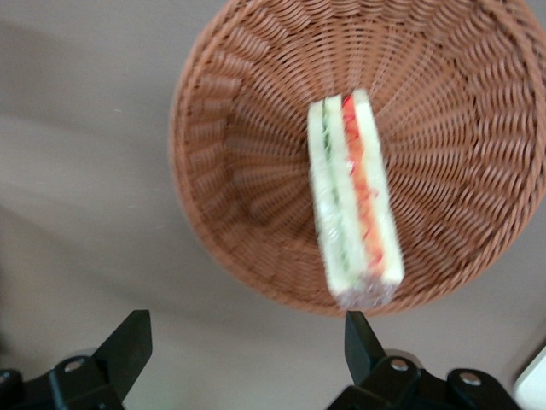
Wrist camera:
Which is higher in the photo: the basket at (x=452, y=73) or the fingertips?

In the photo, the basket at (x=452, y=73) appears higher than the fingertips.

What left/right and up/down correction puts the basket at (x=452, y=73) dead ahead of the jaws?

It needs 15.5 centimeters right and 14.3 centimeters up.

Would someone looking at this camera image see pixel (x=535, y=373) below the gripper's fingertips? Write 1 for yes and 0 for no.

1.

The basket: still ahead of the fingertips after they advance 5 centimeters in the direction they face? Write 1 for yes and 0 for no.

1

